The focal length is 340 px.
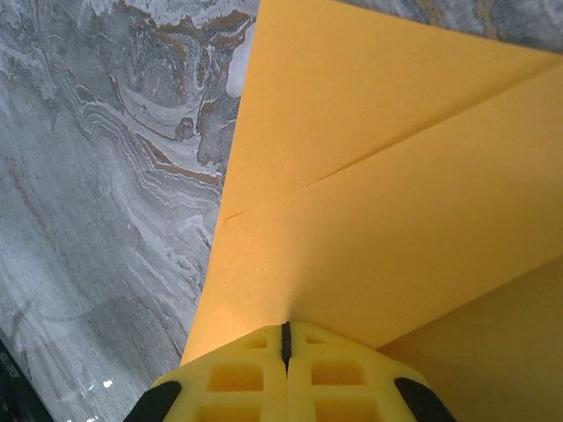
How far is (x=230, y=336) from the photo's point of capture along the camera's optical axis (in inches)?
4.30

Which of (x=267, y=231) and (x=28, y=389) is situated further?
(x=28, y=389)

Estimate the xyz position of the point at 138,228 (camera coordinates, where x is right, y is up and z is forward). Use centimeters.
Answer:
(-5.7, -0.7, 13.5)

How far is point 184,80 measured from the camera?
10.1cm

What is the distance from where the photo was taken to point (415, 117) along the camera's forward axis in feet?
0.205

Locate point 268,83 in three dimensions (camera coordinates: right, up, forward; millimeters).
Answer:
(-3, 31, 82)

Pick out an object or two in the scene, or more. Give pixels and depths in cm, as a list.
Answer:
- paper (378, 194): 7.0 cm

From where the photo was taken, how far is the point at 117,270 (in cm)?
15.5

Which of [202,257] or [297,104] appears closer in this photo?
[297,104]

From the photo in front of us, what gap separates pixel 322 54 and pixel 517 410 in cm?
7.8

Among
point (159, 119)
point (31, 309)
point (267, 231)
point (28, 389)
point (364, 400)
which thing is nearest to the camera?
point (364, 400)

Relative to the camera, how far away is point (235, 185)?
0.096 m

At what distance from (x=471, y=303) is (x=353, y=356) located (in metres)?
0.025

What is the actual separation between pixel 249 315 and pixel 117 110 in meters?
0.089

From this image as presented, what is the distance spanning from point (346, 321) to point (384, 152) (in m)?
0.041

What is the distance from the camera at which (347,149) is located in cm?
7.2

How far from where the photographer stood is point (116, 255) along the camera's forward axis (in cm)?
15.2

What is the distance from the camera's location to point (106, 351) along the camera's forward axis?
0.184 m
